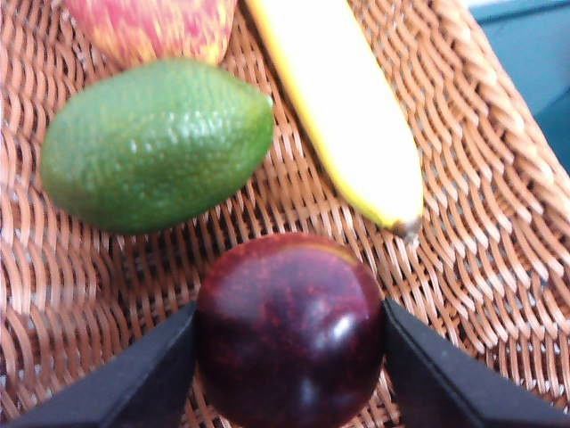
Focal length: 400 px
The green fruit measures 5.6 cm across.
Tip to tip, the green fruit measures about 8.8 cm.
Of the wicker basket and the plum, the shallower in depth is the plum.
